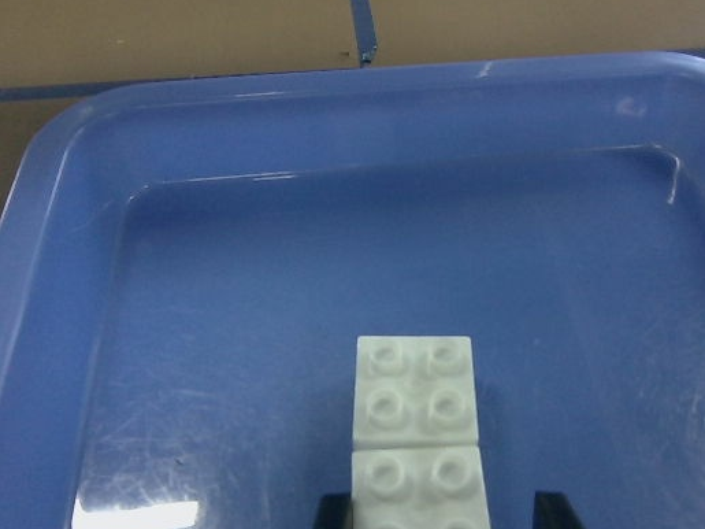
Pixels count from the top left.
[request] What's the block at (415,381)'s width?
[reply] Around 1.2 inches, I'd say.
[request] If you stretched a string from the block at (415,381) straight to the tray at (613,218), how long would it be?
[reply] Roughly 4.4 inches.
